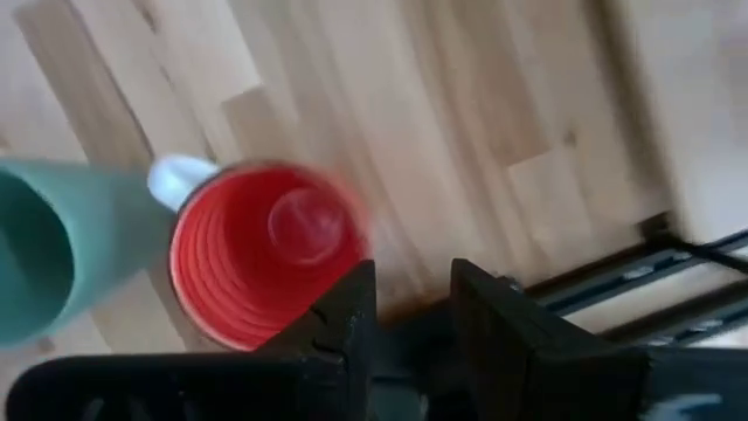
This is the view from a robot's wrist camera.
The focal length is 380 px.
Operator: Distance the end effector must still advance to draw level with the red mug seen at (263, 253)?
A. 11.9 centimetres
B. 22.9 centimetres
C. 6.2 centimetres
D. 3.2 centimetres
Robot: A
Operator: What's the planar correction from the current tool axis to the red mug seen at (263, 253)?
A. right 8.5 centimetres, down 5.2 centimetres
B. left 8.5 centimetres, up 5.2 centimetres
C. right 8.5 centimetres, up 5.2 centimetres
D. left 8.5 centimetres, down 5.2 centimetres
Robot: D
